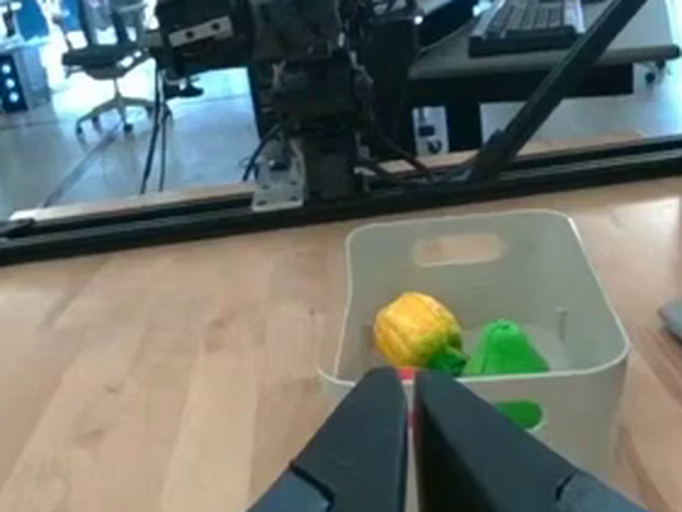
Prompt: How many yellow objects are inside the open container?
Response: There is one yellow object inside the container.

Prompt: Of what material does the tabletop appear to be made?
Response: The tabletop appears to be made of wood.

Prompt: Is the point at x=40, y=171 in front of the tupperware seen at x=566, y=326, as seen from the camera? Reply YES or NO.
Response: NO

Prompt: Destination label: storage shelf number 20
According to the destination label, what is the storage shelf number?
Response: Shelf number 20.

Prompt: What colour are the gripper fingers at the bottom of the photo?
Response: The gripper fingers are dark grey or black.

